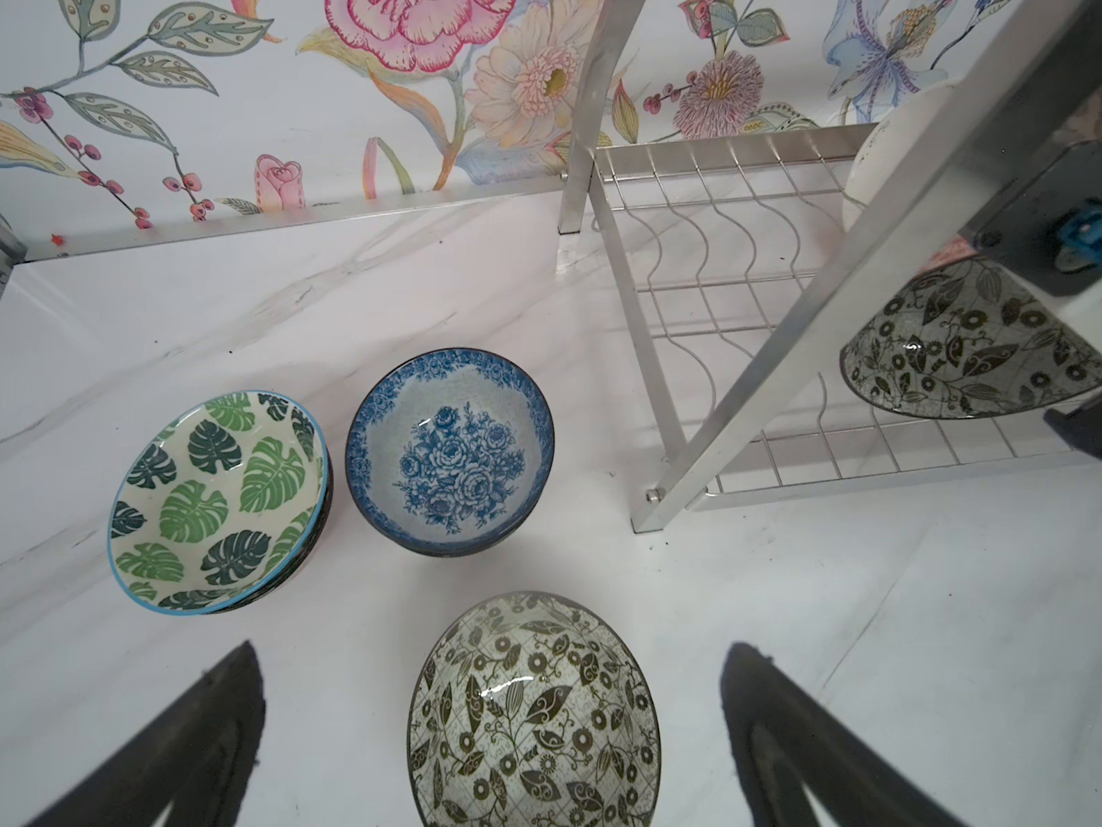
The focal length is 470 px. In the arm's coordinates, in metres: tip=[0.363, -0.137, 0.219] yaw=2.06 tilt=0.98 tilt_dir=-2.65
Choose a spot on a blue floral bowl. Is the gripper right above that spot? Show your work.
Blue floral bowl: pixel (451, 439)
Going straight down, the gripper lands at: (496, 682)
Error right in the image ≈ -0.028 m
Error up in the image ≈ 0.132 m
Image right, in the arm's axes = (cos(yaw), sin(yaw)) = (cos(2.06), sin(2.06)) = (-0.470, 0.883)
Image up, in the arm's axes = (-sin(yaw), cos(yaw)) = (-0.883, -0.470)
Move = error right · image right + error up · image up = -0.028 · (-0.470, 0.883) + 0.132 · (-0.883, -0.470) = (-0.103, -0.087) m
Target = tip + move = (0.363, -0.137) + (-0.103, -0.087) = (0.260, -0.224) m
Distance to move = √((-0.103)² + (-0.087)²) = 0.135 m
Lined up (within 0.02 m)? 0.135 ≥ 0.02, so no
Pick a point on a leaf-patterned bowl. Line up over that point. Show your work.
Leaf-patterned bowl: pixel (534, 750)
Going straight down, the gripper lands at: (496, 682)
Error right in the image ≈ 0.019 m
Error up in the image ≈ -0.028 m
Image right, in the arm's axes = (cos(yaw), sin(yaw)) = (cos(2.06), sin(2.06)) = (-0.470, 0.883)
Image up, in the arm's axes = (-sin(yaw), cos(yaw)) = (-0.883, -0.470)
Move = error right · image right + error up · image up = 0.019 · (-0.470, 0.883) + (-0.028) · (-0.883, -0.470) = (0.016, 0.030) m
Target = tip + move = (0.363, -0.137) + (0.016, 0.030) = (0.379, -0.107) m
Distance to move = √(0.016² + 0.030²) = 0.034 m
Already lined up (within 0.02 m)? 0.034 ≥ 0.02, so no
